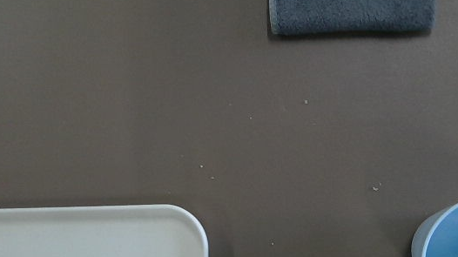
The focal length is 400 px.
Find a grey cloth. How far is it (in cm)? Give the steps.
Location: (309, 3)
Edge pixels: (269, 3), (434, 3)
Size in the image = 434 - 269 = 165 px
Actual size ~ 12.0 cm
Distance = focal length * actual size / size in the image = 400 * 12.0 / 165 = 29.1 cm
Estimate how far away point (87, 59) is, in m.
0.342
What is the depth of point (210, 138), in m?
0.320
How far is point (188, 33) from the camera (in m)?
0.330
